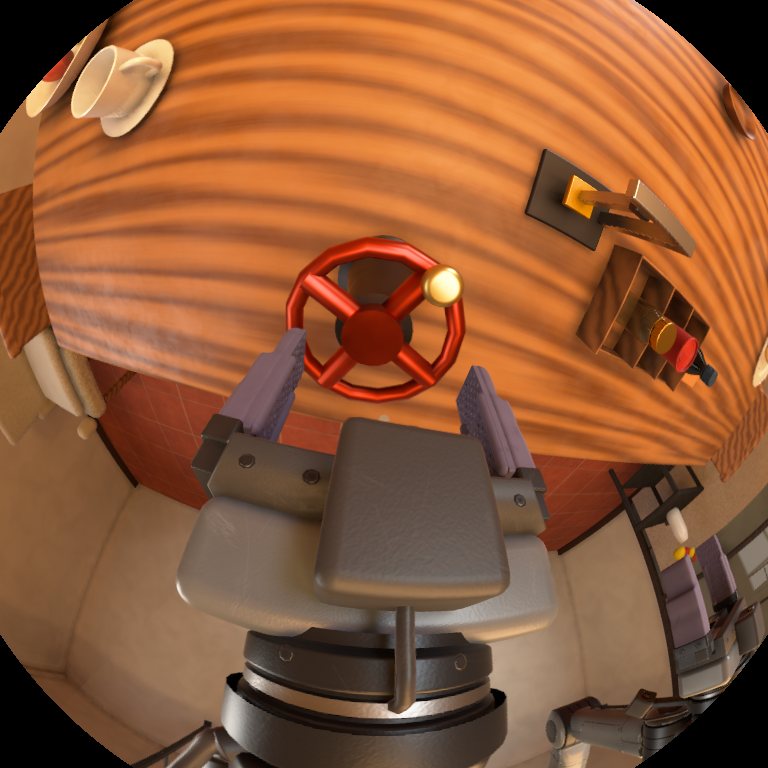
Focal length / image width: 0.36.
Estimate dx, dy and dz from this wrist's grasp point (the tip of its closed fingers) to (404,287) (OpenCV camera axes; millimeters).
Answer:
(10, -43, -13)

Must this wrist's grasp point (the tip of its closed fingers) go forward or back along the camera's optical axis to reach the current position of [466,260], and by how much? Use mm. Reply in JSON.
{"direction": "forward", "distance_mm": 96}

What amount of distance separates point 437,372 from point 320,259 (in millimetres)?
99

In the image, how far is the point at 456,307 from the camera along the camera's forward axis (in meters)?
0.148

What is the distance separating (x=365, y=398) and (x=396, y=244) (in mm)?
104

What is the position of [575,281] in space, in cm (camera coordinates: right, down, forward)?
(22.2, -11.9, 25.2)

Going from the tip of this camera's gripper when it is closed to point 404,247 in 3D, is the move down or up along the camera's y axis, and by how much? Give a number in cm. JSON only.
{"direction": "up", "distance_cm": 6.1}

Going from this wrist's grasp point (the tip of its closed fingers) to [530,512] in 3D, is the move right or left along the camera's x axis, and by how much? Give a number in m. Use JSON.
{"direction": "right", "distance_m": 0.042}

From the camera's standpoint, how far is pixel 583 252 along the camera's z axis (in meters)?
0.230

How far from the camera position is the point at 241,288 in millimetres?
278

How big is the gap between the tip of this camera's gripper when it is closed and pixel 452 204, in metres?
0.185

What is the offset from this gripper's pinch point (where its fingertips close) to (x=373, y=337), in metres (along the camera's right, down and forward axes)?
(-0.007, -0.017, -0.003)

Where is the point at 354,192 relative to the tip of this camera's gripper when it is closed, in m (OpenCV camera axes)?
(-0.029, -0.172, 0.060)

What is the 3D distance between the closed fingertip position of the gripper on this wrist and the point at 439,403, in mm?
224

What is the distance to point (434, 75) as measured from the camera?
0.137 metres

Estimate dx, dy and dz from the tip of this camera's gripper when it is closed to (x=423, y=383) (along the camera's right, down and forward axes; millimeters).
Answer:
(24, 9, 21)

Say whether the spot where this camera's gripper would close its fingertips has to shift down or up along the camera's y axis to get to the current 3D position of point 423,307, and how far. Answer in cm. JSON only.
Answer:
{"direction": "up", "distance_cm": 7.3}

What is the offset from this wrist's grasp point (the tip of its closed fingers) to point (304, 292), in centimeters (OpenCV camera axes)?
(-4.7, -4.2, -1.1)

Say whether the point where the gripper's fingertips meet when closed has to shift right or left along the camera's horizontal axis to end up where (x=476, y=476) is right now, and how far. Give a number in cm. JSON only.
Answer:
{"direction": "right", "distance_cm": 1.6}

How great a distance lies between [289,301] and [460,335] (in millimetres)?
103
